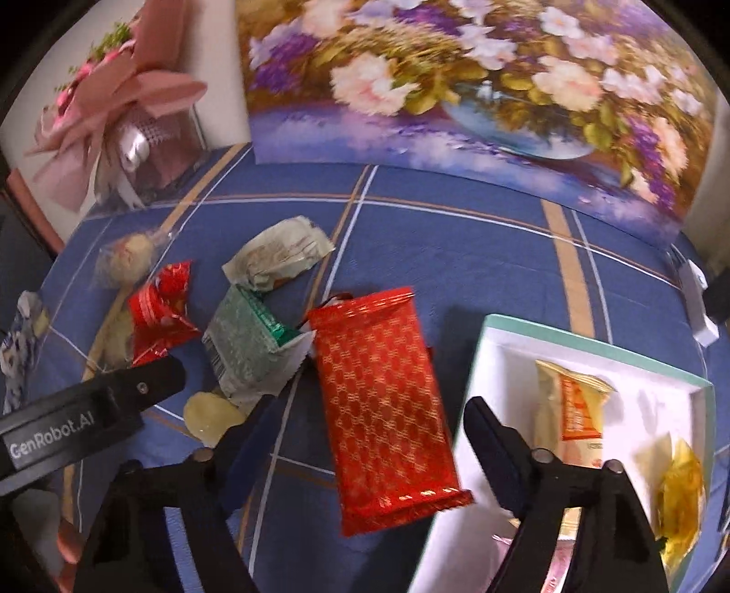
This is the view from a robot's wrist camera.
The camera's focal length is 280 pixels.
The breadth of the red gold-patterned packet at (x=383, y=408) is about 5 centimeters.
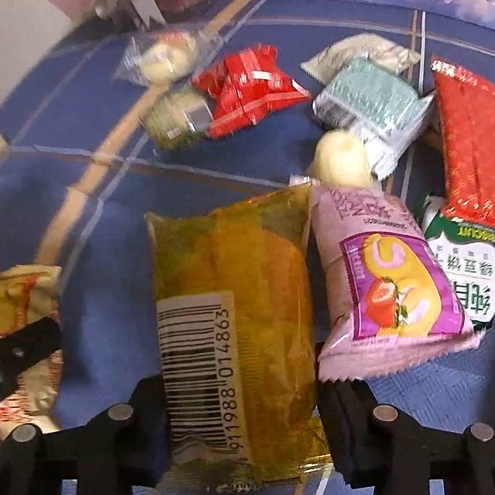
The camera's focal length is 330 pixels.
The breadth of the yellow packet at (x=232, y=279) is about 4 centimeters.
